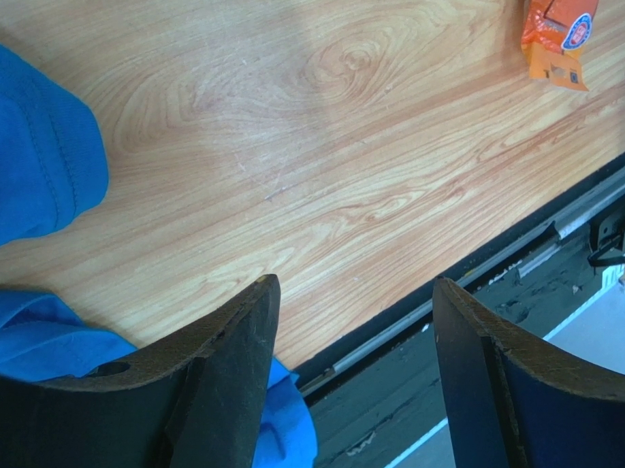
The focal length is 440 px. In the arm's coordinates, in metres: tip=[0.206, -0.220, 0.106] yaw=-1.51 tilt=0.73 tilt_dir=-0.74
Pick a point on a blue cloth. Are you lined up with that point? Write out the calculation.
Blue cloth: pixel (11, 161)
Spot straight below the gripper: (253, 204)
Offset right in the image ≈ -0.090 m
Offset up in the image ≈ 0.041 m
Image right, in the arm's axes = (cos(yaw), sin(yaw)) = (cos(-1.51), sin(-1.51)) = (0.061, -0.998)
Image up, in the arm's axes = (-sin(yaw), cos(yaw)) = (0.998, 0.061)
Move = offset right × image right + offset up × image up = -0.090 × (0.061, -0.998) + 0.041 × (0.998, 0.061) = (0.035, 0.092) m
Target = tip + move = (0.206, -0.220) + (0.035, 0.092) = (0.241, -0.128) m
Length of the move = √(0.035² + 0.092²) = 0.098 m
Lined up (within 0.02 m)? 0.098 ≥ 0.02, so no
